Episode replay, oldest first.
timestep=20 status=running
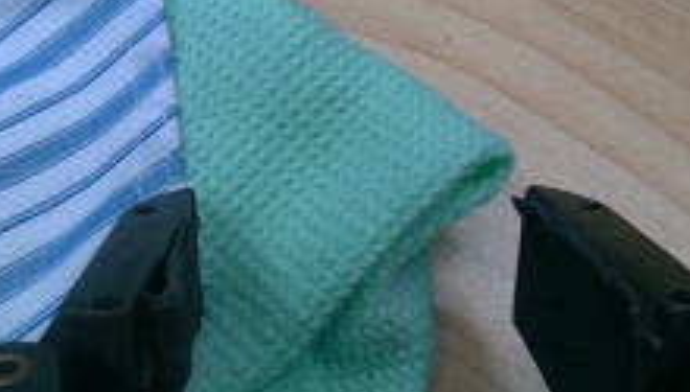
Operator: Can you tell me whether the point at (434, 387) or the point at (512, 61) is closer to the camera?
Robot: the point at (434, 387)
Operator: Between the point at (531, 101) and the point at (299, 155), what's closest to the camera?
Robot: the point at (299, 155)
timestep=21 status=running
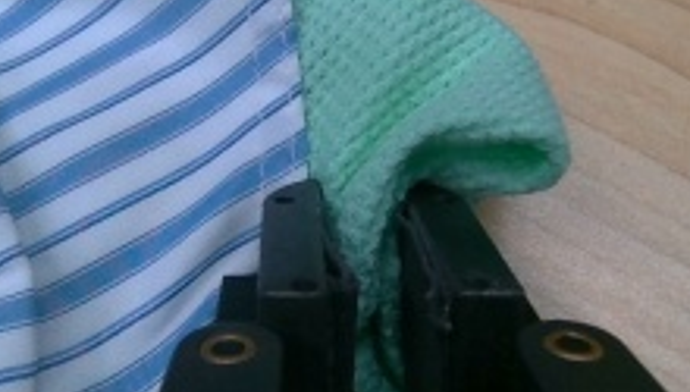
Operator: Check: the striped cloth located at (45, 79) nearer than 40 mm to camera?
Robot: no
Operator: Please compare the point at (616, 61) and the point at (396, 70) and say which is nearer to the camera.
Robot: the point at (396, 70)
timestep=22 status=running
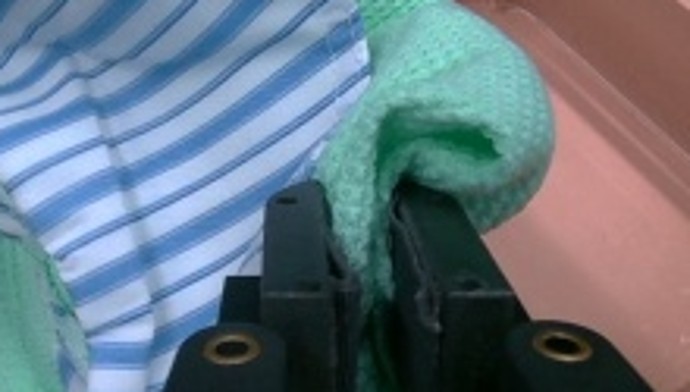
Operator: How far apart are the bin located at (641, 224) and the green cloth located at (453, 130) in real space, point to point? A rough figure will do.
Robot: 184 mm
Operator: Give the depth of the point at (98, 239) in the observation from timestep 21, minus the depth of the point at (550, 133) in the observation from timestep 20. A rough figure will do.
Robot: -42 mm
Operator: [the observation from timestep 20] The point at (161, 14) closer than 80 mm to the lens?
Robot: no
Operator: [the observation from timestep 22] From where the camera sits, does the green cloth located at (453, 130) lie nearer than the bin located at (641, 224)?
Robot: yes
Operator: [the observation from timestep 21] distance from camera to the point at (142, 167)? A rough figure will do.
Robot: 101 mm
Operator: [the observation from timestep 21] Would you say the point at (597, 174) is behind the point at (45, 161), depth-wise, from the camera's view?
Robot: yes
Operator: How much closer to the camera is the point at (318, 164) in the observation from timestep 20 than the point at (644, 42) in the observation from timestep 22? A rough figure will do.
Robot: 168 mm
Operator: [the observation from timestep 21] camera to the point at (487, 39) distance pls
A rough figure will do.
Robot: 96 mm
